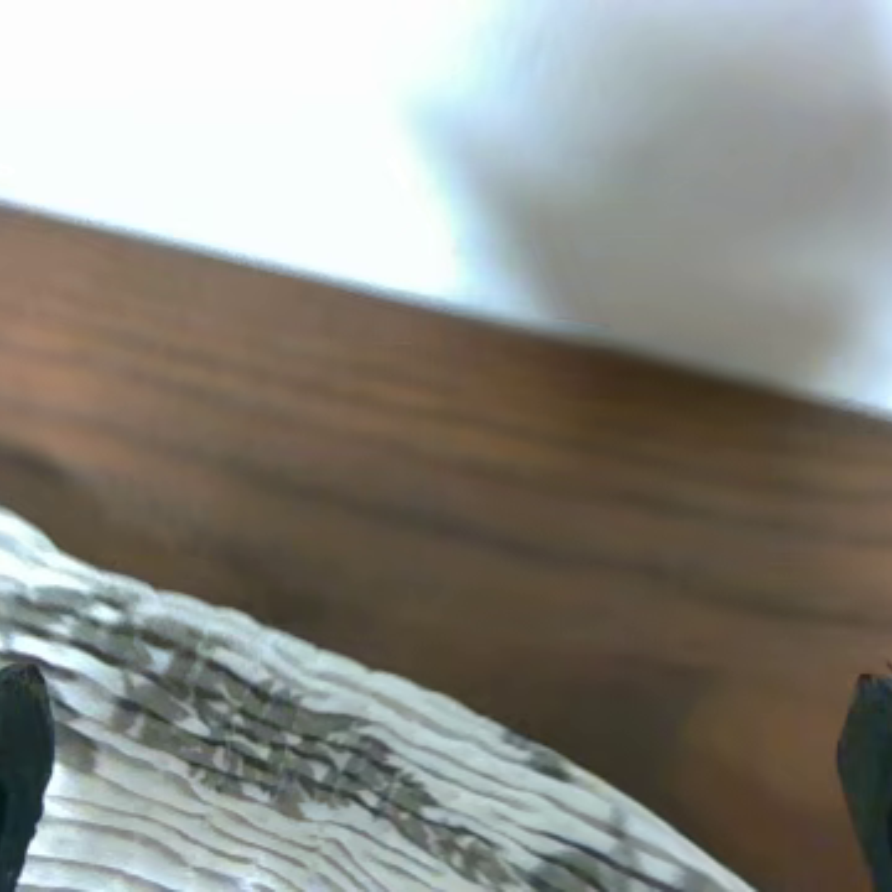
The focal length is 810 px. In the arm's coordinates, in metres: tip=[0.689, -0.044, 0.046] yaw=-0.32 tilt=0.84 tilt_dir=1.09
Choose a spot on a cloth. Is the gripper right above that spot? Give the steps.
Cloth: at (154, 719)
Going straight down, the gripper lands at: (395, 749)
Offset right in the image ≈ -0.039 m
Offset up in the image ≈ 0.003 m
Image right, in the arm's axes = (cos(yaw), sin(yaw)) = (cos(-0.32), sin(-0.32)) = (0.949, -0.315)
Image up, in the arm's axes = (-sin(yaw), cos(yaw)) = (0.315, 0.949)
Move = offset right × image right + offset up × image up = -0.039 × (0.949, -0.315) + 0.003 × (0.315, 0.949) = (-0.036, 0.015) m
Goal = tip + move = (0.689, -0.044) + (-0.036, 0.015) = (0.653, -0.029) m
Length of the move = √((-0.036)² + 0.015²) = 0.039 m
Lined up (within 0.02 m)? 0.039 ≥ 0.02, so no
